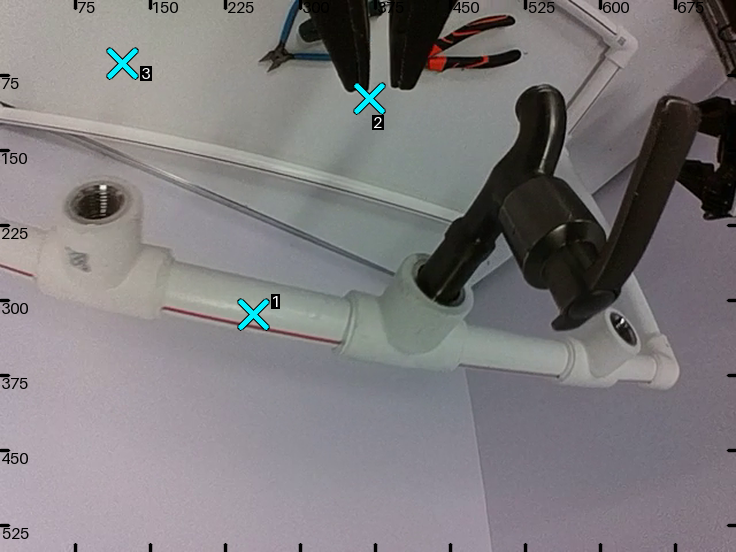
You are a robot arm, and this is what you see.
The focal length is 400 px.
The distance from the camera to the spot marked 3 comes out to 15.8 in.
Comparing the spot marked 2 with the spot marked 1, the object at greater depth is the spot marked 2.
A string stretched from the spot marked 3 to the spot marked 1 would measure 18.7 in.
